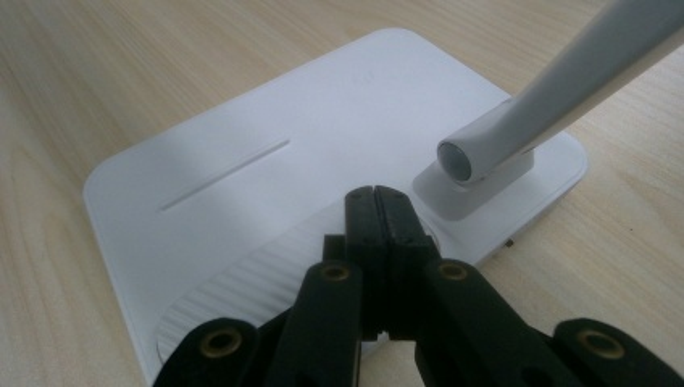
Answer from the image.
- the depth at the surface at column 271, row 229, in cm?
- 12.3 centimeters
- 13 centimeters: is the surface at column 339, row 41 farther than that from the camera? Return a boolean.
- true
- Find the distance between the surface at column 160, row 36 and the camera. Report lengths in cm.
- 20.9 centimeters
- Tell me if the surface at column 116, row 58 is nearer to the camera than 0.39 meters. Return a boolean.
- true
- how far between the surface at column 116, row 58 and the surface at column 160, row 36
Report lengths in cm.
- 2.8 centimeters
